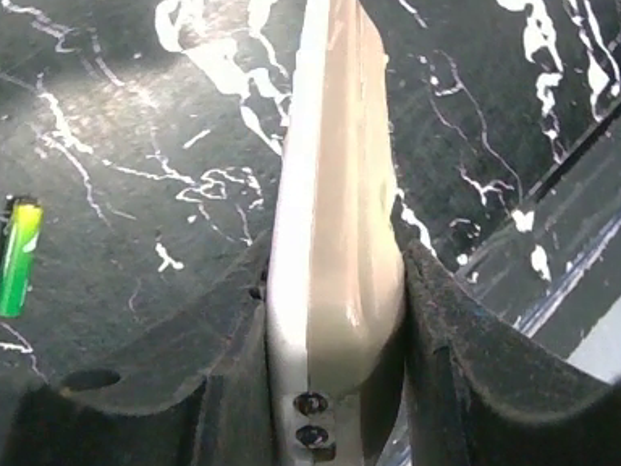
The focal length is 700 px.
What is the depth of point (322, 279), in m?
0.10
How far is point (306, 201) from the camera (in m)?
0.12
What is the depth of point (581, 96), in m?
0.41
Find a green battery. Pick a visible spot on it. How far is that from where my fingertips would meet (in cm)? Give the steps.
Where the fingertips would meet: pixel (343, 244), depth: about 14.9 cm
Green battery: pixel (26, 211), depth: about 25.3 cm
Forward = object depth - fingertip depth = 25.3 - 14.9 = 10.4 cm
Right of the fingertips: about -11.7 cm
Down from the fingertips: about 0.1 cm
Distance = sqrt(forward^2 + right^2 + down^2) = sqrt(10.4^2 + (-11.7)^2 + 0.1^2) = 15.7 cm
